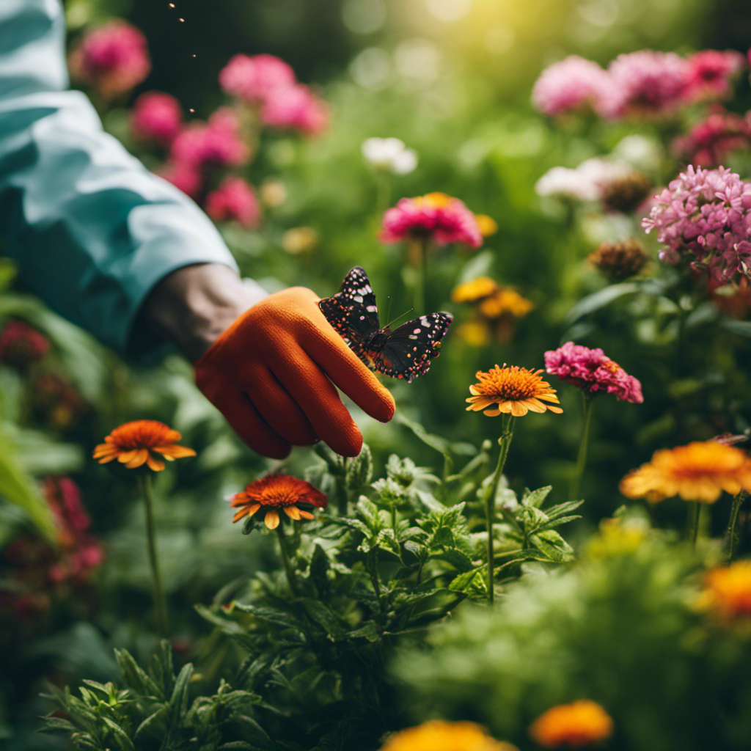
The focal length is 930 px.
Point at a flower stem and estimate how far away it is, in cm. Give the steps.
Location: (491, 496)
Edge pixels: (488, 601), (504, 414)
Span in the image = √((504 − 488)² + (601 − 414)²) = 188 px
True span ≈ 10.3 cm
Distance from the camera = focal length × true span / span in the image = 930 × 10.3 / 188 = 51.0 cm
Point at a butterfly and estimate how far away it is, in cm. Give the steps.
Location: (383, 341)
Edge pixels: (324, 298), (431, 358)
Span in the image = √((431 − 324)² + (358 − 298)²) = 123 px
True span ≈ 7.8 cm
Distance from the camera = focal length × true span / span in the image = 930 × 7.8 / 123 = 59.0 cm
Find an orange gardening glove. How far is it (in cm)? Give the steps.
Location: (289, 378)
Edge pixels: (217, 339), (386, 420)
Span in the image = √((386 − 217)² + (420 − 339)²) = 187 px
True span ≈ 12.2 cm
Distance from the camera = focal length × true span / span in the image = 930 × 12.2 / 187 = 60.7 cm
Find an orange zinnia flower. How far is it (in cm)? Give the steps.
Location: (142, 445)
Edge pixels: (94, 449), (191, 448)
Span in the image = √((191 − 94)² + (449 − 448)²) = 97 px
True span ≈ 6.1 cm
Distance from the camera = focal length × true span / span in the image = 930 × 6.1 / 97 = 58.5 cm
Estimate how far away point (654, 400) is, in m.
0.72
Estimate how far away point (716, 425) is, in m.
0.67
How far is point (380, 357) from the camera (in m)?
0.59
